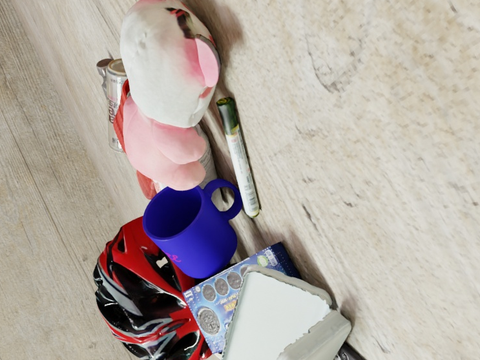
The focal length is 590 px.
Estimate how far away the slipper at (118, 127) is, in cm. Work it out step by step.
Edges: (123, 84), (152, 198)
Physical size across the view ~ 16.3 cm
Apparent size = sqrt((152 - 123)**2 + (198 - 84)**2) = 118 px
Distance = focal length * physical size / apparent size = 590 * 16.3 / 118 = 81.5 cm
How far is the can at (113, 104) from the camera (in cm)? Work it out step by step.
Edges: (116, 58), (112, 148)
Physical size across the view ~ 13.4 cm
Apparent size = sqrt((116 - 112)**2 + (148 - 58)**2) = 90 px
Distance = focal length * physical size / apparent size = 590 * 13.4 / 90 = 87.8 cm
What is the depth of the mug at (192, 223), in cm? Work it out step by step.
Edges: (195, 187), (195, 279)
Physical size across the view ~ 10.6 cm
Apparent size = 279 - 187 = 92 px
Distance = focal length * physical size / apparent size = 590 * 10.6 / 92 = 68.0 cm
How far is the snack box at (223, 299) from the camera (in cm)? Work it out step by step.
Edges: (197, 325), (297, 269)
Physical size across the view ~ 12.6 cm
Apparent size = sqrt((297 - 197)**2 + (325 - 269)**2) = 115 px
Distance = focal length * physical size / apparent size = 590 * 12.6 / 115 = 64.6 cm
